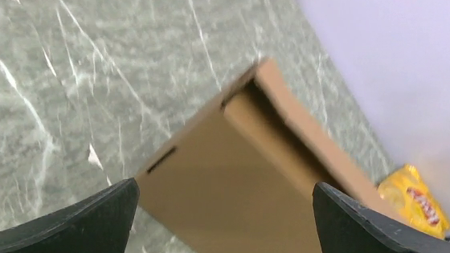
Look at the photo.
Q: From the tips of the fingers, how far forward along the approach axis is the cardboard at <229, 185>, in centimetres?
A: 4.6 centimetres
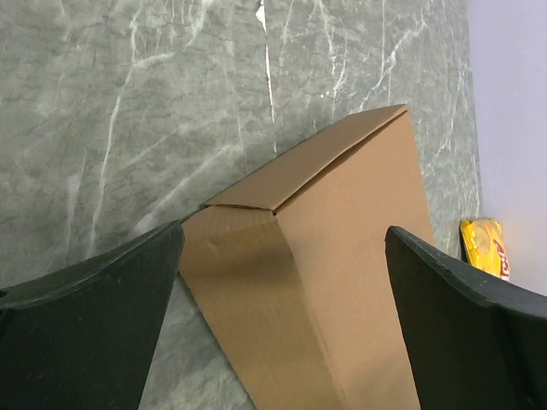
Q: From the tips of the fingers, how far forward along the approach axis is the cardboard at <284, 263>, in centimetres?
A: 0.8 centimetres
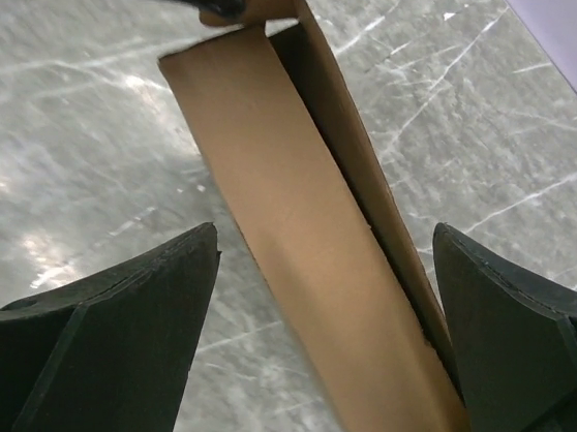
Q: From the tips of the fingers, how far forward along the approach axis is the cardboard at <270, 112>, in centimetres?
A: 8.4 centimetres
